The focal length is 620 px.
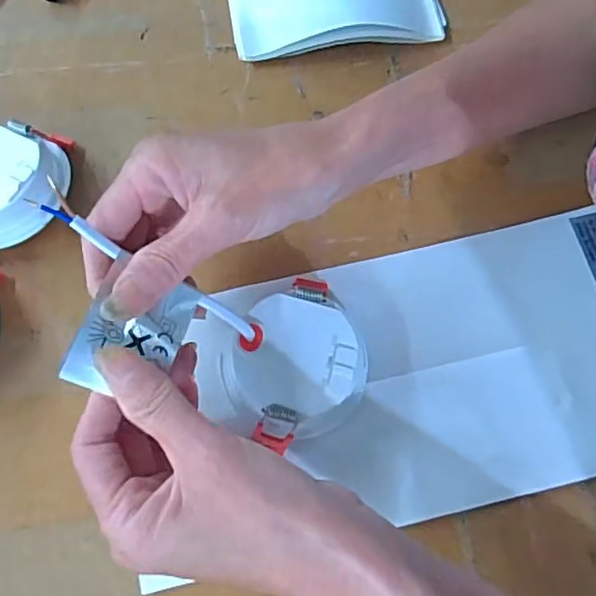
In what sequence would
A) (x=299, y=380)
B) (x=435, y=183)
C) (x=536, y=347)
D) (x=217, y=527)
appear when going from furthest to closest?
1. (x=435, y=183)
2. (x=536, y=347)
3. (x=299, y=380)
4. (x=217, y=527)

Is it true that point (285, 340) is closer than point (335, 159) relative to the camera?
No

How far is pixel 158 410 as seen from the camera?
23.2 cm

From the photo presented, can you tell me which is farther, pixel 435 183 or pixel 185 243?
pixel 435 183

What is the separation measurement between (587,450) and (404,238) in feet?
0.44

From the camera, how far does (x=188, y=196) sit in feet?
0.85

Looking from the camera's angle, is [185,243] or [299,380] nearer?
[185,243]

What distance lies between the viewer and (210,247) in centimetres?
25.1

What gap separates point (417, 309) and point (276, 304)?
0.08 meters

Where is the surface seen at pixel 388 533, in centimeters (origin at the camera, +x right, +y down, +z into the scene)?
(3.2, 8.3, 23.8)

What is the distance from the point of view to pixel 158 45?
14.95 inches

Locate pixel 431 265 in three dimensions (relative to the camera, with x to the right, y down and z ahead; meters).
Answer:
(0.072, -0.020, 0.345)

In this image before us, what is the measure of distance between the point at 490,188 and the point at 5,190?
0.27 m

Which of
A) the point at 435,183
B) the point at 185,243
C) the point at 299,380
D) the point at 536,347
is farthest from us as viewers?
the point at 435,183

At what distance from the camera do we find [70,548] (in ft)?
0.97

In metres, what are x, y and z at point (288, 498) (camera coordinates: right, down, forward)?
(-0.004, 0.067, 0.222)

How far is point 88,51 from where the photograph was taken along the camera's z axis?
0.37m

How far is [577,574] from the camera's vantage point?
0.30 meters

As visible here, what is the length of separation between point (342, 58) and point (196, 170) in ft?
0.58

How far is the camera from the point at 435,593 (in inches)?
8.94

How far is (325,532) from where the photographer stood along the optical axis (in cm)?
22.0

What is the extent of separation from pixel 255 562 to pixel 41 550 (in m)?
0.13

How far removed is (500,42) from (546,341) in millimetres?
154
